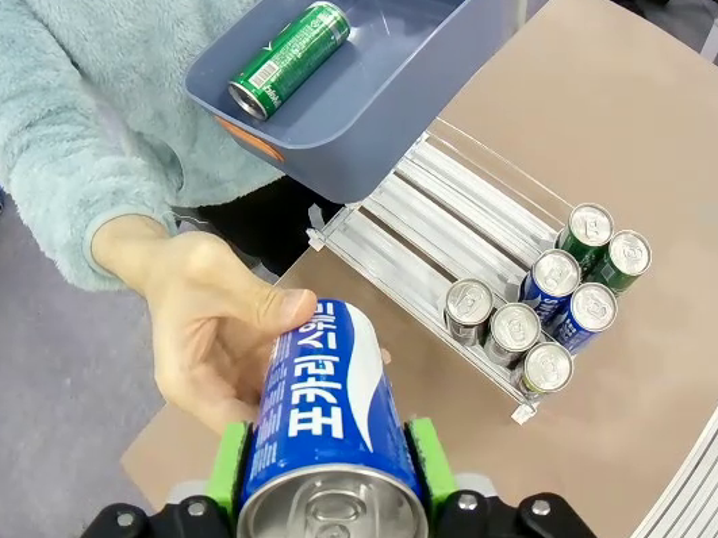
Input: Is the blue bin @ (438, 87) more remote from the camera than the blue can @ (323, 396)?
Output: yep
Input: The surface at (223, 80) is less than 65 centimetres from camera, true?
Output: yep
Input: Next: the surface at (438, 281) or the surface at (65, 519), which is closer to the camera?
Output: the surface at (438, 281)
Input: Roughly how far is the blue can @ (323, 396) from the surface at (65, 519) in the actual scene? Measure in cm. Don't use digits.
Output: one hundred ninety-one centimetres
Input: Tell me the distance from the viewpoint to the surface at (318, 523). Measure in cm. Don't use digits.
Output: eleven centimetres
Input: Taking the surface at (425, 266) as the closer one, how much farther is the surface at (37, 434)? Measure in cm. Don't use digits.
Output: ninety-one centimetres
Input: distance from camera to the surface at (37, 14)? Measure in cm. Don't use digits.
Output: thirty-seven centimetres
